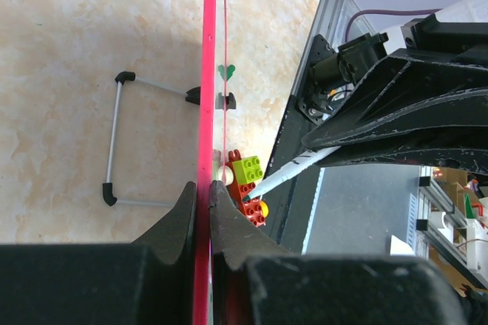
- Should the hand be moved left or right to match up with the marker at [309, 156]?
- Right, as far as I can tell.
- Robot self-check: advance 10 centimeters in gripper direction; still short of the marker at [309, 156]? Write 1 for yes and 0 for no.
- 0
